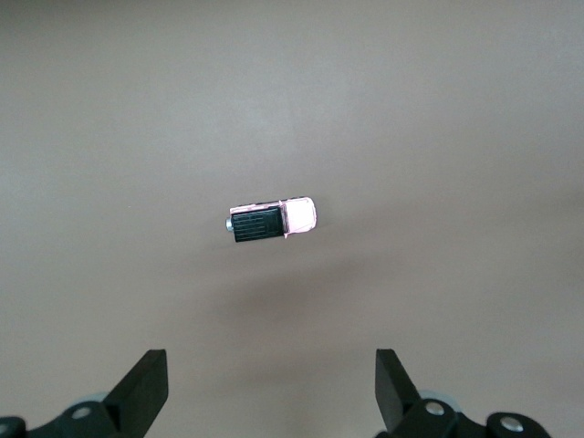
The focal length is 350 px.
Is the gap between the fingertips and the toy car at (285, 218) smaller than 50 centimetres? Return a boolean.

true

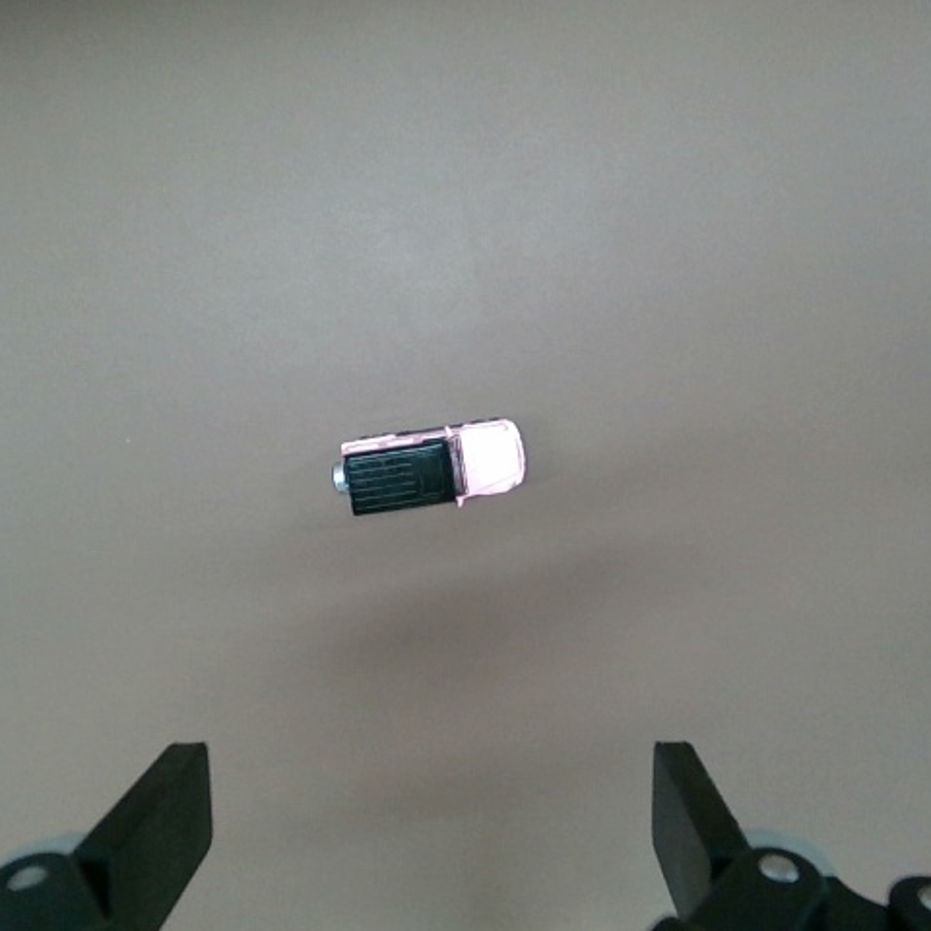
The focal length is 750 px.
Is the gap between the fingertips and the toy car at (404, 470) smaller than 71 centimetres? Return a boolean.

true

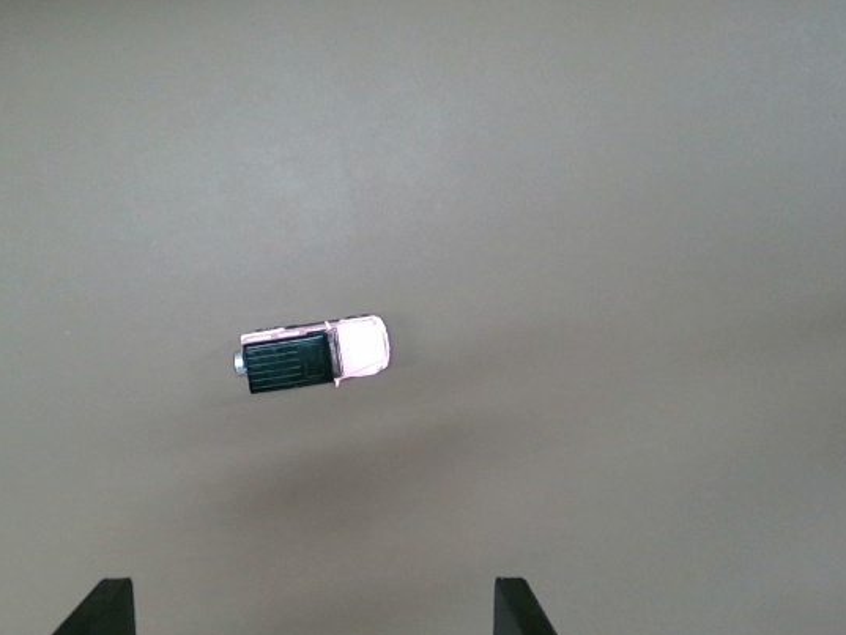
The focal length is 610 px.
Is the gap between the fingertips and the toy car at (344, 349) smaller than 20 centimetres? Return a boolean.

false

